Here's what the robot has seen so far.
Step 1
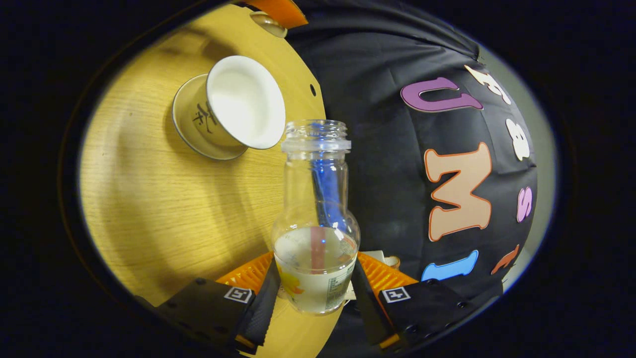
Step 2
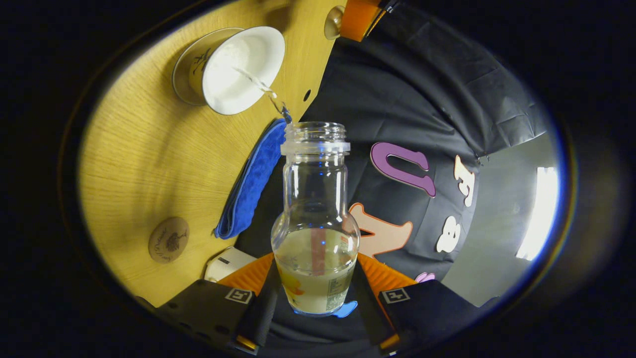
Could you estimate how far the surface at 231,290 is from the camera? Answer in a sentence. As far as I can tell, the surface at 231,290 is 6.1 cm from the camera.
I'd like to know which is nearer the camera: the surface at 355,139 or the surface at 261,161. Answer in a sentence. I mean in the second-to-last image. The nearer to the camera, of the surface at 355,139 and the surface at 261,161, is the surface at 261,161.
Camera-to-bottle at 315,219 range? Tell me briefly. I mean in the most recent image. The depth at the bottle at 315,219 is 9.1 cm.
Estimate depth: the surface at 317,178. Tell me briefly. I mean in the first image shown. The depth at the surface at 317,178 is 8.9 cm.
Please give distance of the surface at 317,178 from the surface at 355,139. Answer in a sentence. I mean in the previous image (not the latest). The straight-line distance between the surface at 317,178 and the surface at 355,139 is 56.1 cm.
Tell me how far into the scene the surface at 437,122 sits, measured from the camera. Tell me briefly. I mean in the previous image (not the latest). The surface at 437,122 sits 45.0 cm from the camera.
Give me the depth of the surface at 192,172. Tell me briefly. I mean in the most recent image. The depth of the surface at 192,172 is 17.3 cm.
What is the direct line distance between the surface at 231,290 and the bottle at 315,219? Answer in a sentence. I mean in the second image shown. As the crow flies, the surface at 231,290 to the bottle at 315,219 is 7.5 cm.
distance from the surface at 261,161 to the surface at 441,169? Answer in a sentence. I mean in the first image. The surface at 441,169 lies at a distance from the surface at 261,161 of about 58.9 cm.
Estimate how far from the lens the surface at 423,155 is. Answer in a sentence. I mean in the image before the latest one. From the lens, the surface at 423,155 is about 48.5 cm away.
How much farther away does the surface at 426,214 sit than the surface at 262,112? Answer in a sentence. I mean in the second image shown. The depth of the surface at 426,214 exceeds that of the surface at 262,112 by 33.9 cm.
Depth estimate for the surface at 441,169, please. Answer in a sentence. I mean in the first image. Looking through the camera, the surface at 441,169 is about 45.4 cm away.
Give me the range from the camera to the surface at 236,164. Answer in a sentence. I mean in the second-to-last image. The camera sees the surface at 236,164 at a depth of 16.4 cm.
